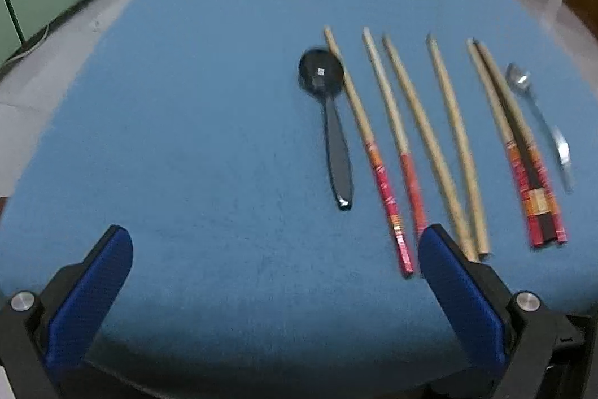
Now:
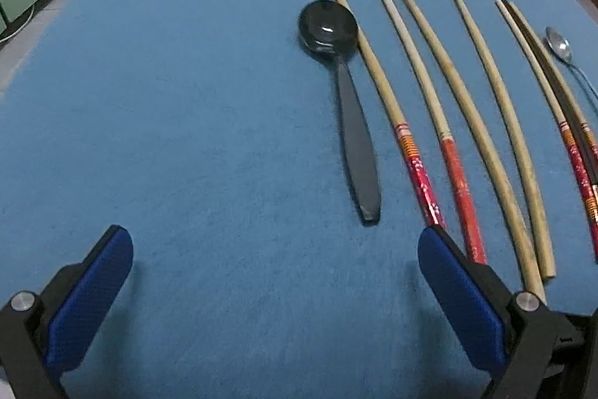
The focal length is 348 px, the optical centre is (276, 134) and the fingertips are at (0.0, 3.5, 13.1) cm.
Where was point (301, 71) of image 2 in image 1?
[298, 104]
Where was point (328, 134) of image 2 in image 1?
[317, 151]
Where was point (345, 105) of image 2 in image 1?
[330, 130]
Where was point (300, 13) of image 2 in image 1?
[300, 58]
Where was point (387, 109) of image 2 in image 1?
[361, 131]
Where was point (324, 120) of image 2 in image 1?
[313, 141]
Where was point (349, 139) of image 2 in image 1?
[332, 155]
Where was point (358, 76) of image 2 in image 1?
[342, 107]
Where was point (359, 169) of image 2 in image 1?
[337, 174]
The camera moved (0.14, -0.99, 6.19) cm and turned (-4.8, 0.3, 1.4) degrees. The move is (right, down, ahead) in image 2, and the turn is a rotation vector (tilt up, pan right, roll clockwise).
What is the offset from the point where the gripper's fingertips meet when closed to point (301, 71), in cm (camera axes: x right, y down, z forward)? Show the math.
In image 1: (298, 104)
Lens distortion: small
With the camera's turn undone = (298, 104) rotated by (4.8, -0.3, -1.4) degrees = (295, 74)
Disparity in x = 295 - 301 = -6 px, too small to triangulate
Estimated depth ~ 17.8 cm
Right of the camera = (x - centre x) * depth / focal length = (301 - 276) * 17.8 / 348 = 1.3 cm
Down from the camera = (y - centre y) * depth / focal length = (71 - 134) * 17.8 / 348 = -3.2 cm
From the fingertips = (right, down, depth) - fingertips = (1.3, -3.2, 17.8) - (0.0, 3.5, 13.1) = (1.3, -6.7, 4.7) cm
If I closed now, would that point be between the fingertips? no
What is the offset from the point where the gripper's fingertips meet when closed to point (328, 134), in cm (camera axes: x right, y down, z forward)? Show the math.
In image 1: (317, 151)
Lens distortion: small
With the camera's turn undone = (317, 151) rotated by (4.8, -0.3, -1.4) degrees = (315, 121)
Disparity in x = 315 - 328 = -13 px
Pixels from centre = 315 - 276 = 39 px
Depth = (focal length * move right - pixels from centre * move ahead) / disparity = (348 * 0.14 - 39 * 6.19) / (-13) = (48.72 - 241.41) / (-13) = -192.69 / (-13) = 14.8 cm
Right of the camera = (x - centre x) * depth / focal length = (328 - 276) * 14.8 / 348 = 2.2 cm
Down from the camera = (y - centre y) * depth / focal length = (134 - 134) * 14.8 / 348 = 0.0 cm
From the fingertips = (right, down, depth) - fingertips = (2.2, 0.0, 14.8) - (0.0, 3.5, 13.1) = (2.2, -3.5, 1.7) cm
If I closed now, would that point be between the fingertips? no
